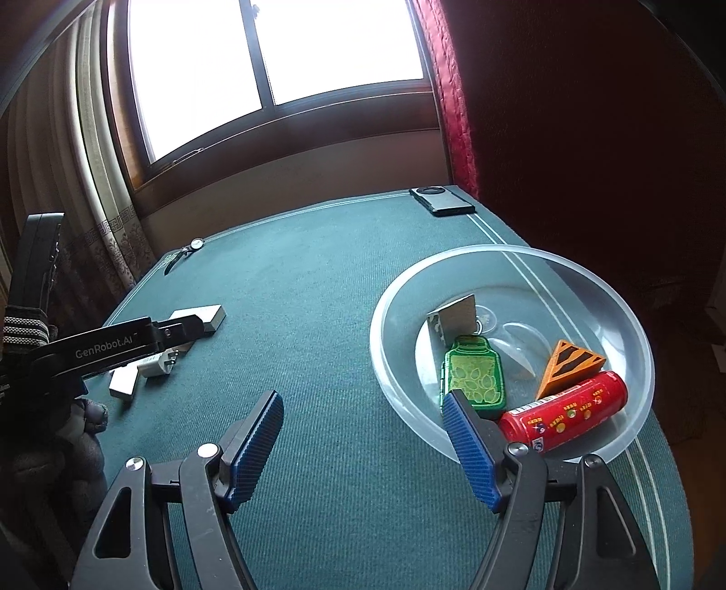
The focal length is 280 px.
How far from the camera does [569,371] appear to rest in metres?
0.14

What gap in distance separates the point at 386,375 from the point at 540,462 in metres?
0.11

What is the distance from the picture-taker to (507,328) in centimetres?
21.6

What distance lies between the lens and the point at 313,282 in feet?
1.06

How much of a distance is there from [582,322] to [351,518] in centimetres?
25.1

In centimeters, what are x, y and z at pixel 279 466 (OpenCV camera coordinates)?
(-5.6, 9.8, 16.2)

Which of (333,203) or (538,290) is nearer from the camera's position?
(538,290)

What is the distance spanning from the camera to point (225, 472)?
6.5 cm

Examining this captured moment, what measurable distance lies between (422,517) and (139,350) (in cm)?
18.0

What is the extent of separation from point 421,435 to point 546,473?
8.0 cm

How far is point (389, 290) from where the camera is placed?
0.23 metres

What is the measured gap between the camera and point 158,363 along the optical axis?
0.23 meters

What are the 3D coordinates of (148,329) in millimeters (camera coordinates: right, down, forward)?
(-117, 5, 118)

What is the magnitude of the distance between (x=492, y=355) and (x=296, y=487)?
156 mm

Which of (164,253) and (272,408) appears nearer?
(272,408)

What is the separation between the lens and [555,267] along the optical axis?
235mm

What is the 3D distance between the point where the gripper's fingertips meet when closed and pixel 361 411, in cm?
6.3

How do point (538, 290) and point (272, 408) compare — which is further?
point (538, 290)

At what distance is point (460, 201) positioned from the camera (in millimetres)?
444

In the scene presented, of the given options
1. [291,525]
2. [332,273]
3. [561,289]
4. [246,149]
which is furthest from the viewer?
[246,149]

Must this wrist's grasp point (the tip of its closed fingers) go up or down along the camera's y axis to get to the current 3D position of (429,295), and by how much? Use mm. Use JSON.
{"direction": "up", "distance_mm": 59}

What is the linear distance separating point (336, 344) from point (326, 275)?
11.8 cm

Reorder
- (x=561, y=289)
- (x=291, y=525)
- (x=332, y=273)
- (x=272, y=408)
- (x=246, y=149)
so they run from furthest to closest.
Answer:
(x=246, y=149), (x=332, y=273), (x=561, y=289), (x=291, y=525), (x=272, y=408)

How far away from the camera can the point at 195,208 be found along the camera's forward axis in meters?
0.72

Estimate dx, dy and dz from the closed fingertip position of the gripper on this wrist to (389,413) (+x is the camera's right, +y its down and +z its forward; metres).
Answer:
(0.016, 0.027, 0.052)

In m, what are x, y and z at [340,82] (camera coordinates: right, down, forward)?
(-0.074, -0.720, 0.619)

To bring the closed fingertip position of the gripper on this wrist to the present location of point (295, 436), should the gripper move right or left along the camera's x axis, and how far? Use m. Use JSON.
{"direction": "left", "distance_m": 0.049}
